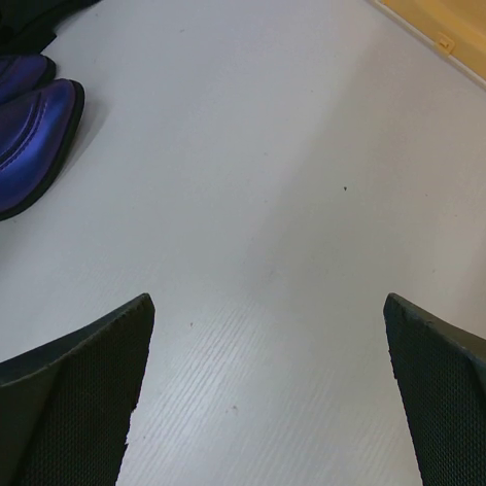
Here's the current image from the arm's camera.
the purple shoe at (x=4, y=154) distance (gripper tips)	39.1 centimeters.
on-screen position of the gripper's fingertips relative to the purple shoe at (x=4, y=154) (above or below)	Below.
